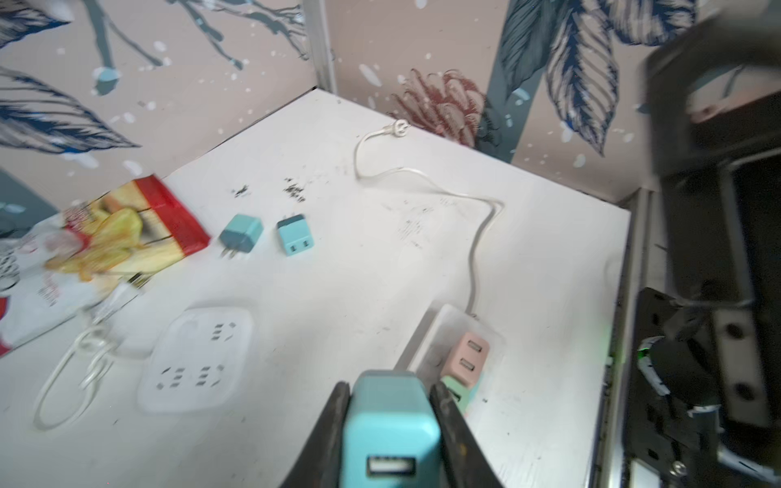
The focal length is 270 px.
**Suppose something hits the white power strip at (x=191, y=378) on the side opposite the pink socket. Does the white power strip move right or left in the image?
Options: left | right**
right

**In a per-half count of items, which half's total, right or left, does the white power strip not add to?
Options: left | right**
right

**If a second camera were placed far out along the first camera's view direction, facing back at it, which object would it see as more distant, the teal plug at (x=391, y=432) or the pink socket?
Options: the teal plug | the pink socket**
the teal plug

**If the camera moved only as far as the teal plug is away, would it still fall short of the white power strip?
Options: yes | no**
yes

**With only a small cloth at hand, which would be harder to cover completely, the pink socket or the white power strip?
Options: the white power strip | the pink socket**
the white power strip

